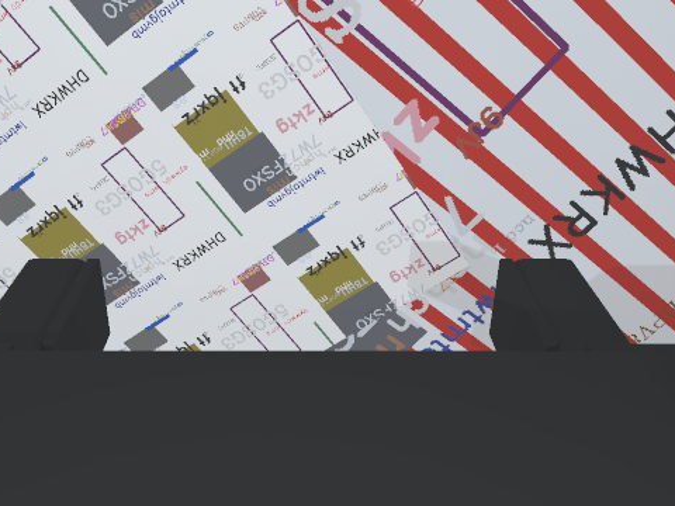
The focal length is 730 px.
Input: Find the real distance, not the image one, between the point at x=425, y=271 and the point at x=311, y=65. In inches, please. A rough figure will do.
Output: Around 3 inches
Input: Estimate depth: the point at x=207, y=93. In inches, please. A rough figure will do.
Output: Around 8 inches
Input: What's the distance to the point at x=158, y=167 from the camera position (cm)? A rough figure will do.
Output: Around 22 centimeters
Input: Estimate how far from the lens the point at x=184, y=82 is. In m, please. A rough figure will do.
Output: Around 0.21 meters
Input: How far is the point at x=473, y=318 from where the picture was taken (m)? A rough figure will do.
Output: Around 0.25 meters
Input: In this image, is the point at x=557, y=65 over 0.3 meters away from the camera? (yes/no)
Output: No
